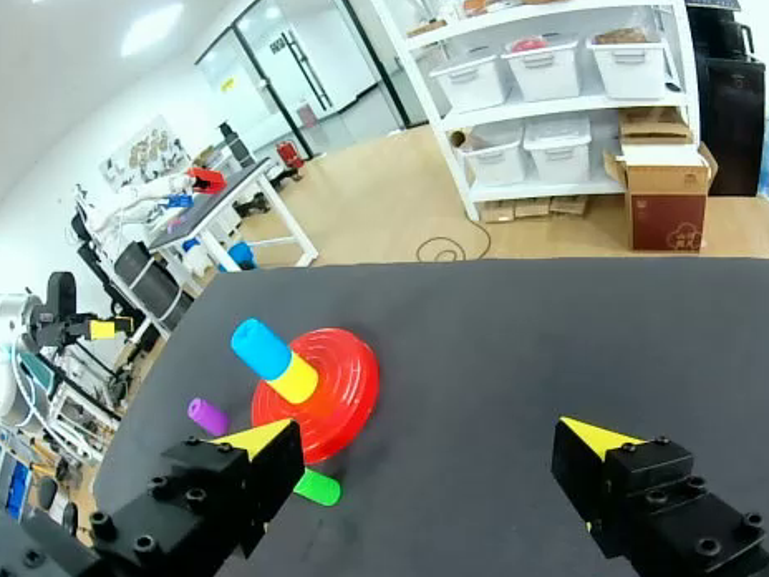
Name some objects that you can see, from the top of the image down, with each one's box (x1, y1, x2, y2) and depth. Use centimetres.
- white plastic storage bin: [502, 35, 580, 101]; 106.7 cm
- white plastic storage bin: [587, 36, 671, 99]; 85.8 cm
- white plastic storage bin: [429, 46, 509, 111]; 122.4 cm
- white metal shelf: [443, 78, 688, 131]; 105.1 cm
- brown cardboard box: [620, 106, 693, 144]; 105.7 cm
- white plastic storage bin: [524, 116, 592, 186]; 132.0 cm
- white plastic storage bin: [461, 121, 527, 186]; 148.9 cm
- white metal shelf: [469, 143, 625, 202]; 137.2 cm
- brown cardboard box: [607, 144, 718, 252]; 103.2 cm
- brown cardboard box: [515, 197, 550, 219]; 159.8 cm
- blue and yellow cylinder: [230, 318, 318, 405]; 33.8 cm
- red plastic disc: [252, 328, 380, 464]; 33.8 cm
- purple cylinder: [187, 398, 229, 438]; 37.0 cm
- green cylinder: [295, 469, 341, 506]; 26.6 cm

